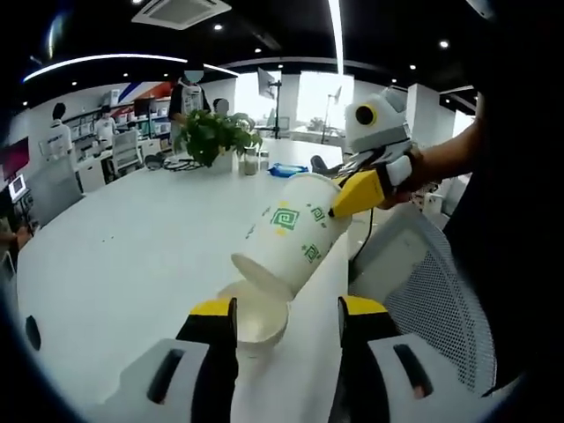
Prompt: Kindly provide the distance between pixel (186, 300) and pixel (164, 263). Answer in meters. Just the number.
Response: 0.116

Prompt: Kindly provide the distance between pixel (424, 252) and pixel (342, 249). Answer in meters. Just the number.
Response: 0.206

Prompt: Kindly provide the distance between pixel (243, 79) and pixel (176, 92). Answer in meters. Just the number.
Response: 4.865

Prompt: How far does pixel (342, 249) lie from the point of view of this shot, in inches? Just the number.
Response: 16.4

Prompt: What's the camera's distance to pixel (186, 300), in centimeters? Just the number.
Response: 26.1

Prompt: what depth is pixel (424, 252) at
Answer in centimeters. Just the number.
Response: 23.1

